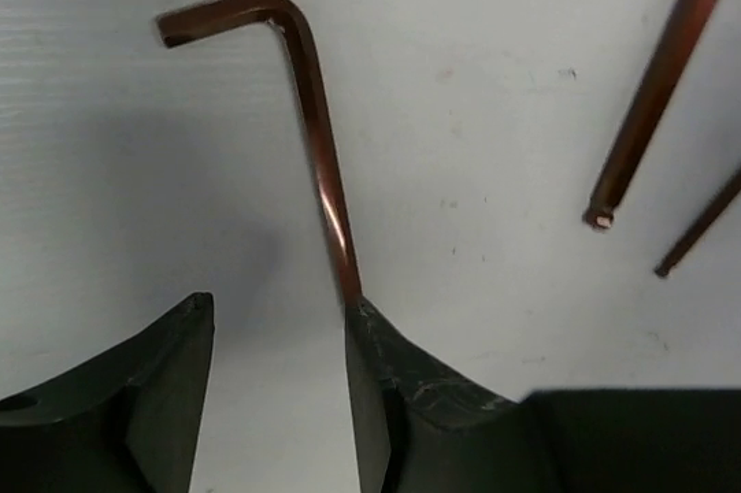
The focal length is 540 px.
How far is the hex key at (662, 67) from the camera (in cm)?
19.1
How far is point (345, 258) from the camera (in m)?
0.202
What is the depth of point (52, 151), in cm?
15.2
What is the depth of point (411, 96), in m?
0.176
